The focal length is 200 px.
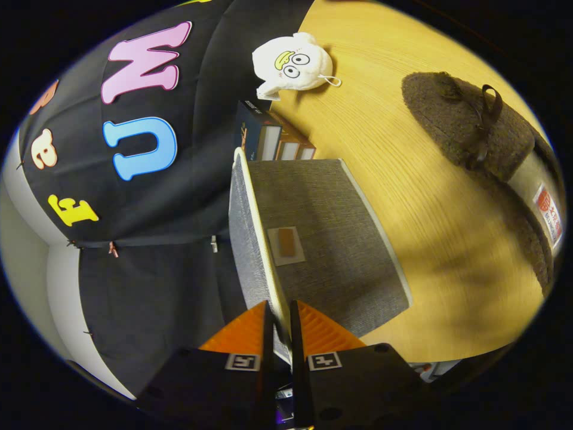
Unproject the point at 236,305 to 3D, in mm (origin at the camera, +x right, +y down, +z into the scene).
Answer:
(-258, 534, 889)

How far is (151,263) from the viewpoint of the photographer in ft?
2.94

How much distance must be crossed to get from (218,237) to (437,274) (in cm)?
112.3

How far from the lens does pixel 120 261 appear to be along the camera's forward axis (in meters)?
0.83

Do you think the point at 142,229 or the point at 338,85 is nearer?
the point at 338,85

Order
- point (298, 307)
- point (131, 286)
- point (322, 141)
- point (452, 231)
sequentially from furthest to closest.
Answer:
point (131, 286), point (322, 141), point (452, 231), point (298, 307)

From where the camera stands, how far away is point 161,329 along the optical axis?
26.65 inches

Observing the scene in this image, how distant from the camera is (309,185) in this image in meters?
0.23

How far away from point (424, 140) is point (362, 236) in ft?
0.50

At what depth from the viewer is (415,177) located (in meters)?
0.19

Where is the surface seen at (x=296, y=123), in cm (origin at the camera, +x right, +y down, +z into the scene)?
(2.5, -25.4, 42.4)

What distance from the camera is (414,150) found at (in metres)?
0.18

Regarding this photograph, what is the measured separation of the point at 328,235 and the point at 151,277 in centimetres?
109.0

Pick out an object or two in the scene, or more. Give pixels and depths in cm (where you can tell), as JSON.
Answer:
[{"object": "table", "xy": [434, 239], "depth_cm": 17.8}, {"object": "black cloth wall", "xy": [147, 263], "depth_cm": 89.0}, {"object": "storage box lid", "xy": [314, 239], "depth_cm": 19.3}, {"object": "dark brown fuzzy shoe", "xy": [464, 122]}]

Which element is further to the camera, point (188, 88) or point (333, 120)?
point (188, 88)

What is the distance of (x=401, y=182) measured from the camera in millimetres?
213

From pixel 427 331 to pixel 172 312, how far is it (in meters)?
1.06

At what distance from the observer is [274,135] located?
31.0cm
